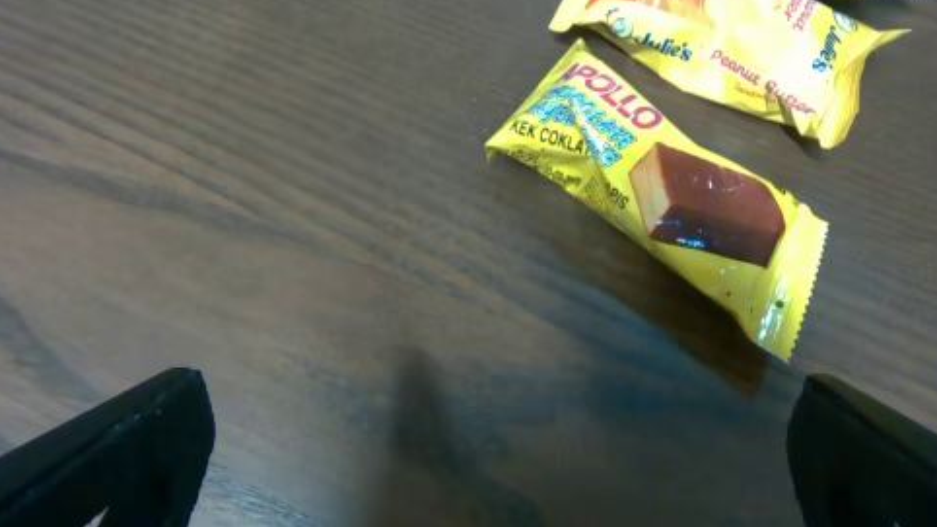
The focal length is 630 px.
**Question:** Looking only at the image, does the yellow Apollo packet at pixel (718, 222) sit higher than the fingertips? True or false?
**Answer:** true

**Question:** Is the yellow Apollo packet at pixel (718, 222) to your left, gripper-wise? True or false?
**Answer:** false

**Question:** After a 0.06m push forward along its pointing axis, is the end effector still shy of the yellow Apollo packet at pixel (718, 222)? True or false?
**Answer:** true

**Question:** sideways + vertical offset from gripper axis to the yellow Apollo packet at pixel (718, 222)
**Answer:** 0.066m to the right / 0.021m down

